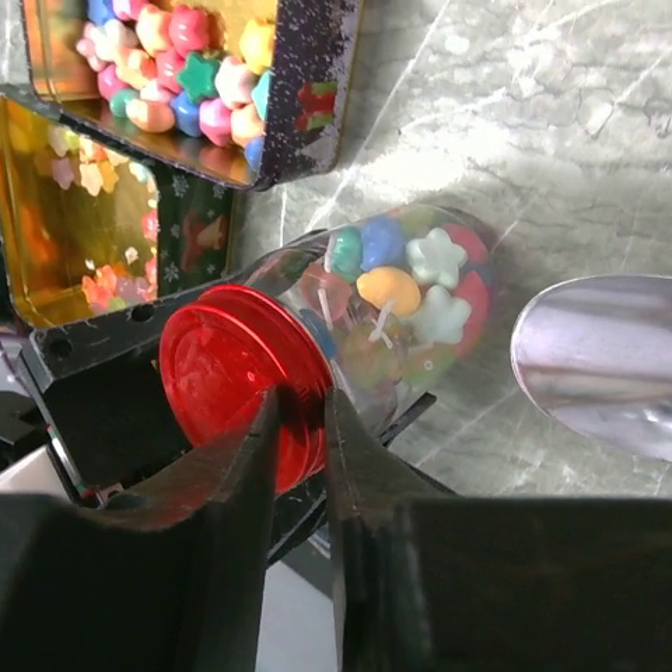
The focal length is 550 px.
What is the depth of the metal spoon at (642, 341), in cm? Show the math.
Physical size ~ 5.2 cm
Opposite edges: (628, 451), (651, 276)
Size in pixels = sqrt((651 - 628)**2 + (451 - 276)**2) = 177 px
Depth = focal length * physical size / size in pixels = 550 * 5.2 / 177 = 16.2 cm
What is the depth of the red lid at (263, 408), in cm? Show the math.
Physical size ~ 6.0 cm
Opposite edges: (193, 303), (308, 475)
Size in pixels = sqrt((308 - 193)**2 + (475 - 303)**2) = 207 px
Depth = focal length * physical size / size in pixels = 550 * 6.0 / 207 = 15.9 cm
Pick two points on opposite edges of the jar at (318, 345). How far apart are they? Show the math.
Physical size ~ 13.6 cm
Opposite edges: (184, 429), (483, 244)
Size in pixels = sqrt((483 - 184)**2 + (429 - 244)**2) = 352 px
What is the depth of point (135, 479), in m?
0.21
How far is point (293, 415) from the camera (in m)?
0.15
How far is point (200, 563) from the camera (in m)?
0.07
